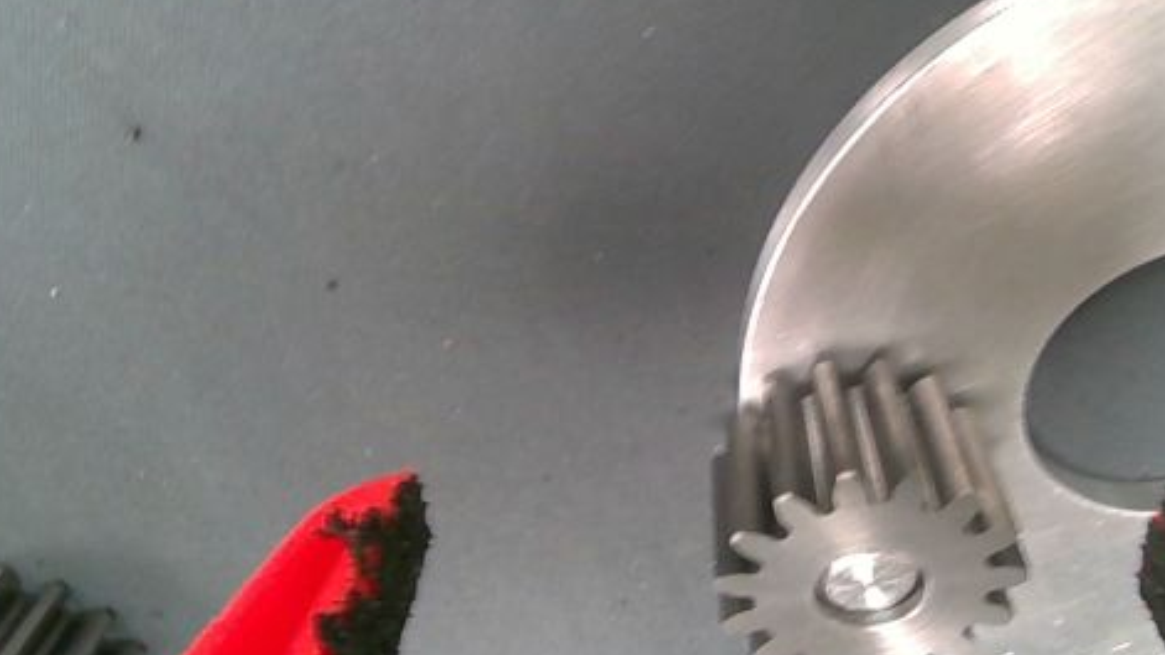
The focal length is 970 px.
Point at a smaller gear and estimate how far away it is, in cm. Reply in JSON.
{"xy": [879, 554], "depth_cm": 12.8}
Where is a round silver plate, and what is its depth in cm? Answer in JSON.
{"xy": [1054, 147], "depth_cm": 12.9}
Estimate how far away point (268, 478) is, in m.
0.165
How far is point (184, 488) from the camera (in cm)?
16.5
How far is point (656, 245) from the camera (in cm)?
14.4
